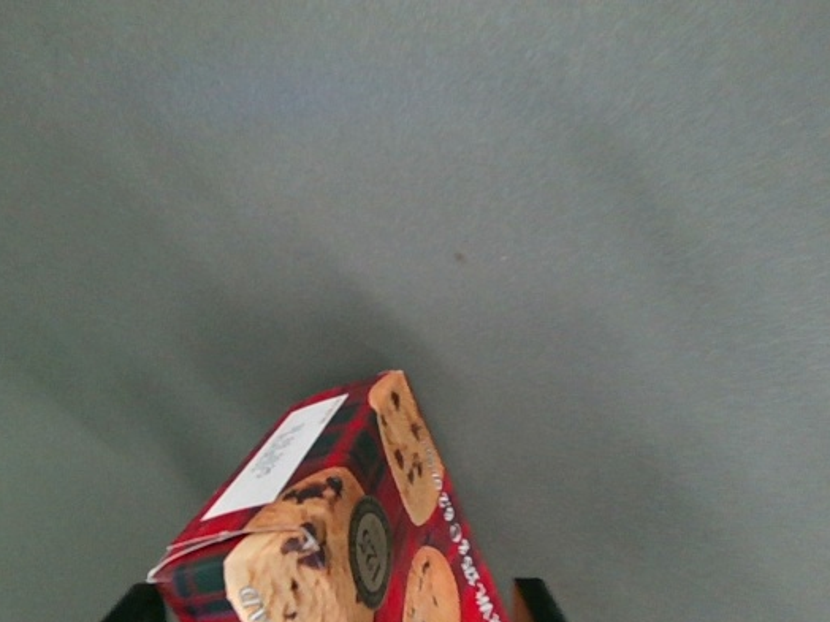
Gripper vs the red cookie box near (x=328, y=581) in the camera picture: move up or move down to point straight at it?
up
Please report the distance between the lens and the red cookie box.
about 11.7 centimeters
